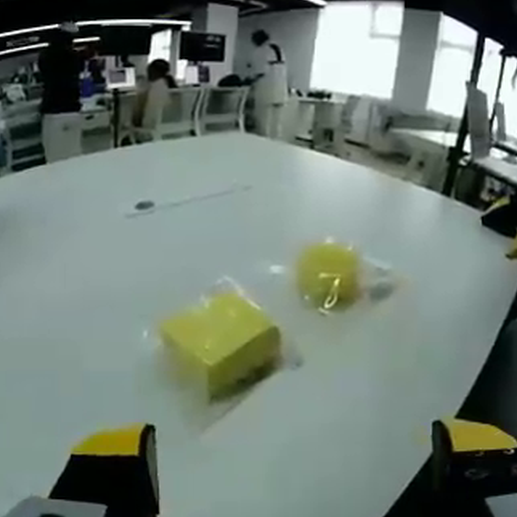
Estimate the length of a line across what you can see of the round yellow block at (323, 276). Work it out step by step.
Real span ≈ 7.7 cm
Opposite edges: (296, 276), (360, 276)
Span in the image = 360 - 296 = 64 px
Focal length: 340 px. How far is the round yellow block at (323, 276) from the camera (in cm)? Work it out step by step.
Distance = focal length × real span / span in the image = 340 × 7.7 / 64 = 40.9 cm
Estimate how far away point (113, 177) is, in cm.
72.7
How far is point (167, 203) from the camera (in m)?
0.61
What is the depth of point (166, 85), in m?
2.27
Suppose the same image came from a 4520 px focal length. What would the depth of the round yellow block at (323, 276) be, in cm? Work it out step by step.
Distance = focal length × real span / span in the image = 4520 × 7.7 / 64 = 543.8 cm
